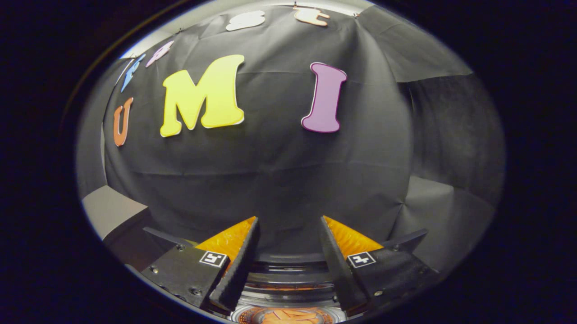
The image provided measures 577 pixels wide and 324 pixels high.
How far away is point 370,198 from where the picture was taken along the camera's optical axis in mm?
530

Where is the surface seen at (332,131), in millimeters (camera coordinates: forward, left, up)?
(514, -145, 153)

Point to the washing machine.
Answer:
[288,288]

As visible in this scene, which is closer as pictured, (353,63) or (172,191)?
(353,63)

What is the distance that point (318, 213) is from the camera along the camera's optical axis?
0.610 metres

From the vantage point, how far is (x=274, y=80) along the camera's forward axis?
406mm

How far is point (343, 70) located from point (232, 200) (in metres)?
0.720

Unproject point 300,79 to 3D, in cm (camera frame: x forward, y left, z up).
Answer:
(41.7, -2.9, 34.3)

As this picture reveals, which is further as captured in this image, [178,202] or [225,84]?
[178,202]

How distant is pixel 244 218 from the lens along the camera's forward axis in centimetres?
57.5

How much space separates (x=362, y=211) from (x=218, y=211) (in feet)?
2.020

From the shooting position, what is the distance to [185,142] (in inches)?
17.07

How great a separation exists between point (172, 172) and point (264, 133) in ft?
1.429

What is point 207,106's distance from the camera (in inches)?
15.37

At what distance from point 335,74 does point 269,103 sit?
0.274m

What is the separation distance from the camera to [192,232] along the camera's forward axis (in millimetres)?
569

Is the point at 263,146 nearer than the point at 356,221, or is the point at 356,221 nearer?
the point at 263,146

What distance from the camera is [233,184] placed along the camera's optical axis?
0.519m
